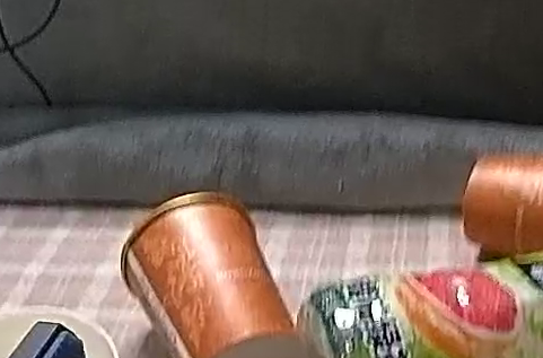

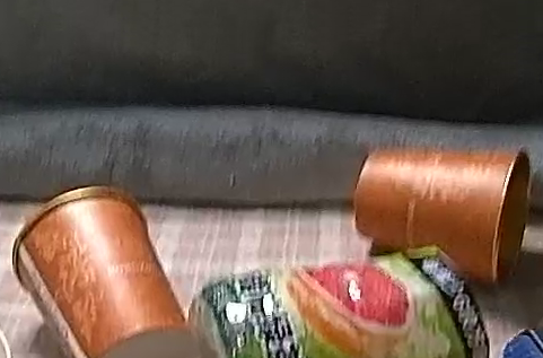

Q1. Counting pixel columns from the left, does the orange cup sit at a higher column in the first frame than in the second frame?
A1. yes

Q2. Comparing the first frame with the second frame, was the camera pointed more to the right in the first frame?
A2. no

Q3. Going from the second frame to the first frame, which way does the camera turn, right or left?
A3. left

